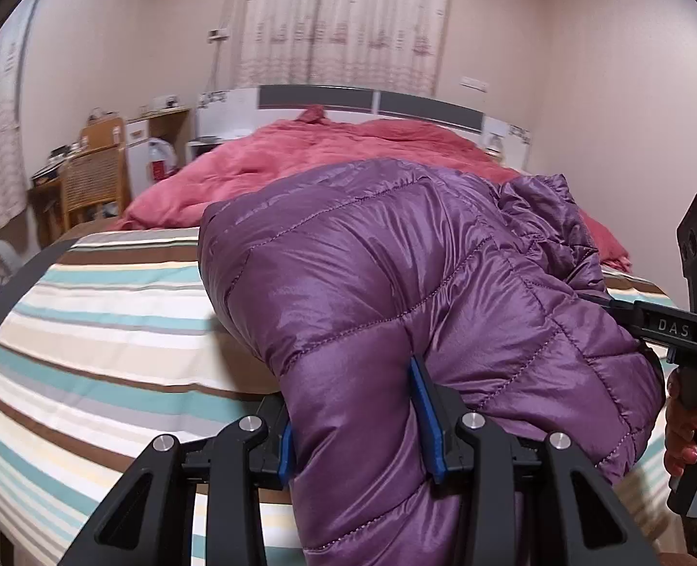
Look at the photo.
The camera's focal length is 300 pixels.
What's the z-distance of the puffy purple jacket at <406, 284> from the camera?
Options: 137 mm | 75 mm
137 mm
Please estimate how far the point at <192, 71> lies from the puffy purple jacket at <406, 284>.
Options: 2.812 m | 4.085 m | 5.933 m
2.812 m
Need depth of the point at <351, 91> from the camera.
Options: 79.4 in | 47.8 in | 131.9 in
79.4 in
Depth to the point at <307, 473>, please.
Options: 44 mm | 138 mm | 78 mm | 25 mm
78 mm
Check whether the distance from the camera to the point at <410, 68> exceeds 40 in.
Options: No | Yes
Yes
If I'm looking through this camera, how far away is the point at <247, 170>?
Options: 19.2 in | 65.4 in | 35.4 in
35.4 in
